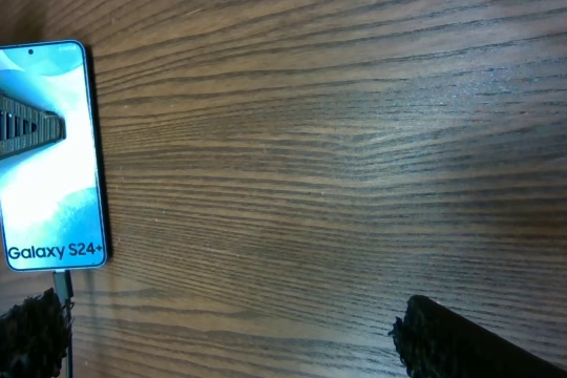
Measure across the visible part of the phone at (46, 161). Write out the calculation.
Actual size ≈ 16.0 cm
Opposite edges: (31, 44), (61, 269)
Size in the image = √((61 - 31)² + (269 - 44)²) = 227 px
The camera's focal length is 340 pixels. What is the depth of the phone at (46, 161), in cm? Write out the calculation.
Depth = focal length · actual size / size in the image = 340 · 16.0 / 227 = 24.0 cm
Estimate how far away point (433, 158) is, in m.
0.131
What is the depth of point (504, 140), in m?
0.118
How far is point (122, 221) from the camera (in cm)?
23.9
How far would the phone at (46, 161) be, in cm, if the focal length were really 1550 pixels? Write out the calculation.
Depth = focal length · actual size / size in the image = 1550 · 16.0 / 227 = 109.3 cm
